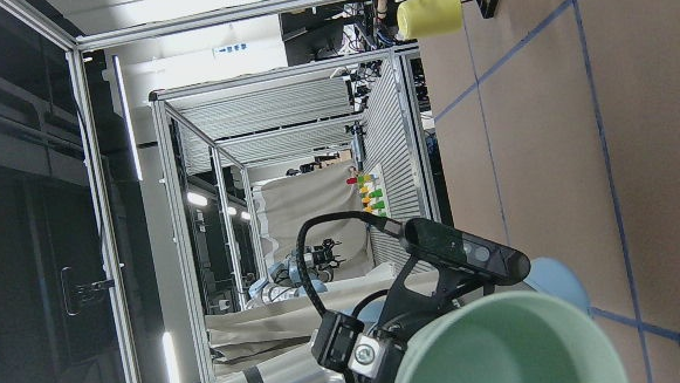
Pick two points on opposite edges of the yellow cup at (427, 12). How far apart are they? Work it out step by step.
Real size ≈ 9.7 cm
Edges: (397, 18), (460, 6)
Size in the image = √((460 − 397)² + (18 − 6)²) = 64 px
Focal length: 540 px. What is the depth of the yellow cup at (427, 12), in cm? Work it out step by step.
Distance = focal length × real size ÷ size in the image = 540 × 9.7 ÷ 64 = 81.8 cm
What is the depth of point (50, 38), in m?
1.338
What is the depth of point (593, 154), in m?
0.674
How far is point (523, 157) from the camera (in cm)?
89.4
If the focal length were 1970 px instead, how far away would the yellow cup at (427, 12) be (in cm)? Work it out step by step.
Distance = focal length × real size ÷ size in the image = 1970 × 9.7 ÷ 64 = 298.6 cm
